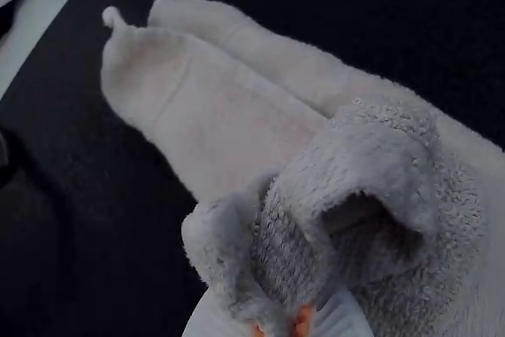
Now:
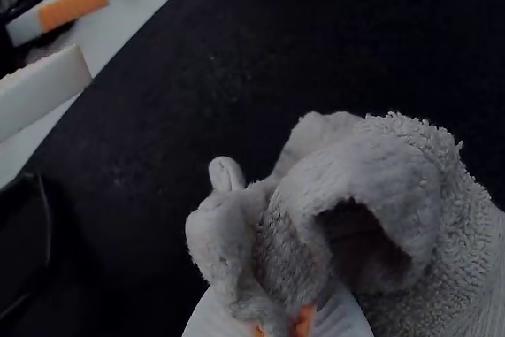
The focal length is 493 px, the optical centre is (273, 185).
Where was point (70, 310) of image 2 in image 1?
[23, 209]
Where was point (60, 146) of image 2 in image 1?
[10, 106]
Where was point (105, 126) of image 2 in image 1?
[42, 77]
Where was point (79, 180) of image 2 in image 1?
[25, 120]
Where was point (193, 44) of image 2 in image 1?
[100, 4]
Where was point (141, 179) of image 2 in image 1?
[70, 96]
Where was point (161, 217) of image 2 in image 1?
[83, 112]
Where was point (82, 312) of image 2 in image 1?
[32, 205]
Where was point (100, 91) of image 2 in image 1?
[37, 58]
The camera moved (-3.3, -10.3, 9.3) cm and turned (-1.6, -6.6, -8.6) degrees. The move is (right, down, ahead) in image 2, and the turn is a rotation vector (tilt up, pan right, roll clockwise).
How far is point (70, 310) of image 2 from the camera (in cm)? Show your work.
Same point in image 1: (23, 209)
Lens distortion: too large to triangulate
Estimated depth ≈ 29.6 cm
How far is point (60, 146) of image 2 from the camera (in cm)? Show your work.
Same point in image 1: (10, 106)
Lens distortion: too large to triangulate
Estimated depth ≈ 38.4 cm
